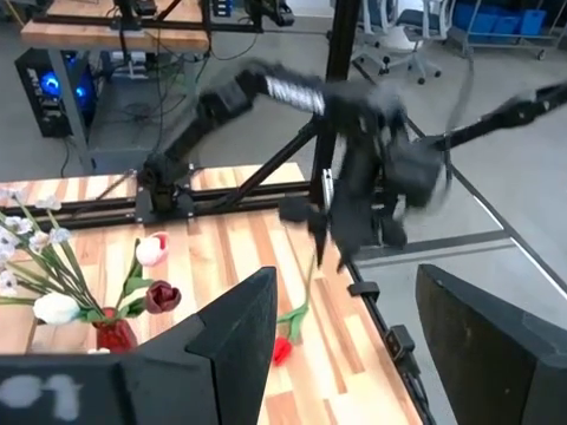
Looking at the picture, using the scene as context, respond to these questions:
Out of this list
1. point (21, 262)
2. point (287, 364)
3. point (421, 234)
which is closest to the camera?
point (21, 262)

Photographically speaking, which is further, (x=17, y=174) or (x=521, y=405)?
(x=17, y=174)

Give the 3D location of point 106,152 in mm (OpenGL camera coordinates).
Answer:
(-961, 326, -2176)

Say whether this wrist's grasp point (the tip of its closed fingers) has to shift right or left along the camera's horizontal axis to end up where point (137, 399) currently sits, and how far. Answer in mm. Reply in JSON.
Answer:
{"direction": "left", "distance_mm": 34}

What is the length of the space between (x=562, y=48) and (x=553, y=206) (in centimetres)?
407.8

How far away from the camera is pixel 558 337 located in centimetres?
6.1

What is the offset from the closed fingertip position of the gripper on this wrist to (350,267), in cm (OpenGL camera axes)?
(12.7, -9.9, -71.5)

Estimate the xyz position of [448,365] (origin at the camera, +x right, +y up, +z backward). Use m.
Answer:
(0.037, -0.035, -0.083)

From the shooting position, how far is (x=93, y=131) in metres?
2.301

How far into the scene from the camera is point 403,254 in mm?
2060

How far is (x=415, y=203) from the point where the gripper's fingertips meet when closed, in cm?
40.2

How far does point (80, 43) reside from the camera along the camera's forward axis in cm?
177.2

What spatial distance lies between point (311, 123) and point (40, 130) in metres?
2.376

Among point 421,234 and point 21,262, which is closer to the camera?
point 21,262

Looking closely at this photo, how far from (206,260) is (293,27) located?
15.315ft

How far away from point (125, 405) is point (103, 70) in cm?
318.8

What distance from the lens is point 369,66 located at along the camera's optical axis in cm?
409.0

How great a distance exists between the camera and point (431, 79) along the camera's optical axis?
3991 millimetres

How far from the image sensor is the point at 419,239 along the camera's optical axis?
85.15 inches

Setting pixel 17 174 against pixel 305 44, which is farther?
pixel 305 44

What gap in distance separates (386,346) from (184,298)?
1.266 feet

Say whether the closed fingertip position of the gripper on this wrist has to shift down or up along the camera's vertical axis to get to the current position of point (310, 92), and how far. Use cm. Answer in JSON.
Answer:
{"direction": "up", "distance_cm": 18.0}

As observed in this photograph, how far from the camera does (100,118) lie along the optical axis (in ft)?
7.898

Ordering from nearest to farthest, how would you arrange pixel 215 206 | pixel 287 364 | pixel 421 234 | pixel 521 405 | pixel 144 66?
pixel 521 405, pixel 287 364, pixel 215 206, pixel 421 234, pixel 144 66

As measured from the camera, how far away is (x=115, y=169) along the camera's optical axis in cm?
225.1

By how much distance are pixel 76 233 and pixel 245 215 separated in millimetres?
360

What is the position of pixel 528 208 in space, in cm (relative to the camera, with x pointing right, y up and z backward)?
(167.1, 2.9, -246.6)
